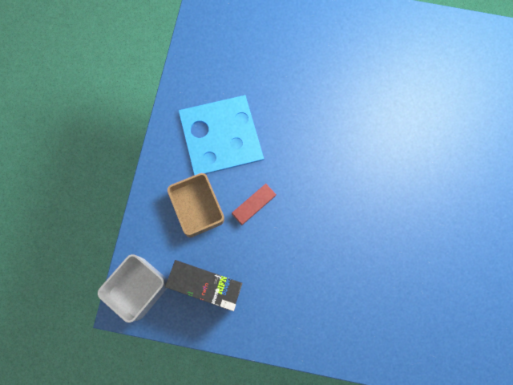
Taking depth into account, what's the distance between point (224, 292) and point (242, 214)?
19 centimeters.

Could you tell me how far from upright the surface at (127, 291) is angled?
90°.

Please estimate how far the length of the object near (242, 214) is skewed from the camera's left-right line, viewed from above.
42°.

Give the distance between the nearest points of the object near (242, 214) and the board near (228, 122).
6 centimeters.

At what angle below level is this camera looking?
75°.

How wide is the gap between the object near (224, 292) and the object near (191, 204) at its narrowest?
6 centimeters.

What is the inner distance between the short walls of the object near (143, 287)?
10 centimeters.

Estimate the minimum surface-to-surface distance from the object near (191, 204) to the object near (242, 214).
2 centimeters.

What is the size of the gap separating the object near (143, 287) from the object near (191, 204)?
10 centimeters.

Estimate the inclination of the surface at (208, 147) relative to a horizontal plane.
1°.

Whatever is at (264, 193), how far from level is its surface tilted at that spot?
0°.

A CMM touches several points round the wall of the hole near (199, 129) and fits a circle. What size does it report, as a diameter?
5 centimeters.

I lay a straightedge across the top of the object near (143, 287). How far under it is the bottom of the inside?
8 centimeters.

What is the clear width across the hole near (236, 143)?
3 centimeters.

